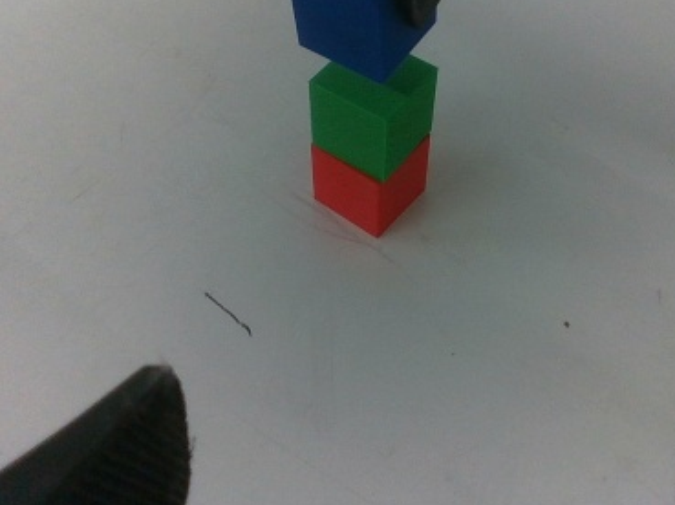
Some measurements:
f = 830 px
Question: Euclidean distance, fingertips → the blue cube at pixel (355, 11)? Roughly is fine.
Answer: Approximately 27 centimetres

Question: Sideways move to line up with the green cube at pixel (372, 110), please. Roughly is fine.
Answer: 2 centimetres left

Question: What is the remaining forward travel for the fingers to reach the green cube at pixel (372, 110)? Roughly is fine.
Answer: Approximately 30 centimetres

